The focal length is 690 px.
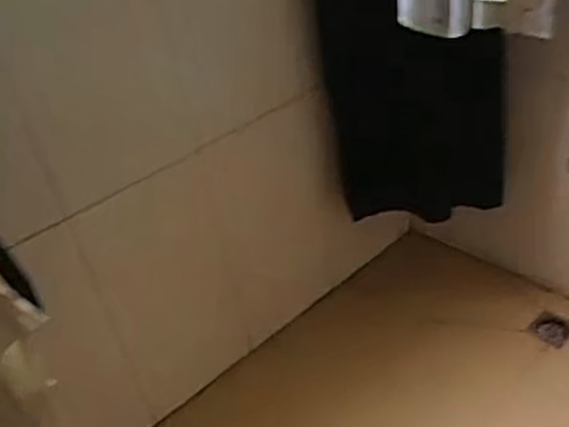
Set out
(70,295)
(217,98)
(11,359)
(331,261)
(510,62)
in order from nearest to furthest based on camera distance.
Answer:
(11,359) < (510,62) < (70,295) < (217,98) < (331,261)

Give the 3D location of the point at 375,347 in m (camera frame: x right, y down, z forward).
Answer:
(0.212, 0.312, 1.569)

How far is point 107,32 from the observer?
1316mm

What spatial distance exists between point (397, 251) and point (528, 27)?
77.8cm

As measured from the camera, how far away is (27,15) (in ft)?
4.02

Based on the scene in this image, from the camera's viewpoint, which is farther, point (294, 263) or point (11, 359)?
point (294, 263)

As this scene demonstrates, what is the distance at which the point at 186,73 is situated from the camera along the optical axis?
1494 millimetres

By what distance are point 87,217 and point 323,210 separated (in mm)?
568

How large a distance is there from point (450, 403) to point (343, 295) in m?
0.40

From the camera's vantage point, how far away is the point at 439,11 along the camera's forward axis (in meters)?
1.21

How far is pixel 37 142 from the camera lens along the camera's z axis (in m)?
1.30

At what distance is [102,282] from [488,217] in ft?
2.87

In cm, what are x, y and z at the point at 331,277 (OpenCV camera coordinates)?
(12.5, 16.8, 178.9)

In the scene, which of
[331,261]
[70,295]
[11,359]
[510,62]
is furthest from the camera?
[331,261]

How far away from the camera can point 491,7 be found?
1161mm

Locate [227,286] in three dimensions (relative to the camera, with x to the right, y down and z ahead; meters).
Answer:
(-0.134, 0.177, 1.654)

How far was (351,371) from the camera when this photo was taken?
4.917 feet

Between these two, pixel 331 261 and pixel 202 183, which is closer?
pixel 202 183

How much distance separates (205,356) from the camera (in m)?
1.65

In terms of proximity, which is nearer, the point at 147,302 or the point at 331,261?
the point at 147,302

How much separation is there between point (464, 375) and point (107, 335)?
2.604 feet

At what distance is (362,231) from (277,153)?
38.4cm

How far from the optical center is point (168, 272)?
1544 millimetres
